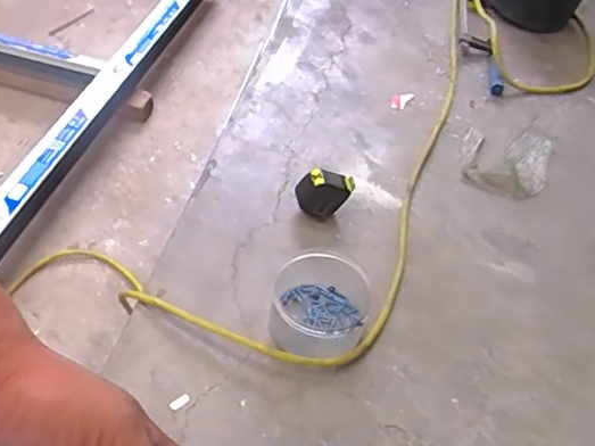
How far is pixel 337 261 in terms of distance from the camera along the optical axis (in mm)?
739

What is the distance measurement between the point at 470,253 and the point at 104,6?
4.179 feet

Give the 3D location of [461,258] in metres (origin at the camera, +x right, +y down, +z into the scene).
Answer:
(0.205, 0.045, 0.827)

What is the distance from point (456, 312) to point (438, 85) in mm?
432

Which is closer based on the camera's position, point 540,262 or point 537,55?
point 540,262

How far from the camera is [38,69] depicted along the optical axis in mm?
1390

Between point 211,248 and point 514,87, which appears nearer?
point 211,248

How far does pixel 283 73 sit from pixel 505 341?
0.548m

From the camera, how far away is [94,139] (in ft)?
4.384

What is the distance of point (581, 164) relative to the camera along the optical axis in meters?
0.940

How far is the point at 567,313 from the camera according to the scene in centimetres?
77.7

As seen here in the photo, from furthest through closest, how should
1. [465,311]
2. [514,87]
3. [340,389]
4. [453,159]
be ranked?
[514,87], [453,159], [465,311], [340,389]

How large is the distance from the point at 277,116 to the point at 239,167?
13.3 cm

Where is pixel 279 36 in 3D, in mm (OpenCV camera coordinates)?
(-33, -330, 1153)

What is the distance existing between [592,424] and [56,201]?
97.5cm

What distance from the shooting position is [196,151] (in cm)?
132.6

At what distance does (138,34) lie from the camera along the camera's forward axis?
1421mm

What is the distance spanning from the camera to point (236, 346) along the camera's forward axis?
0.719 m

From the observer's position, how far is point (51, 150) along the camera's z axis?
116.0 cm

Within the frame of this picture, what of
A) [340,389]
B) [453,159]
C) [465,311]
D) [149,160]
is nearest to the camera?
[340,389]

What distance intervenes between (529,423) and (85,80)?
1093 millimetres

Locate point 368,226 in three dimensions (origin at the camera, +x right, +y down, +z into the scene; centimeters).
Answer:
(9.2, 0.5, 85.4)

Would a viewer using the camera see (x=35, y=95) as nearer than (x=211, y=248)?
No
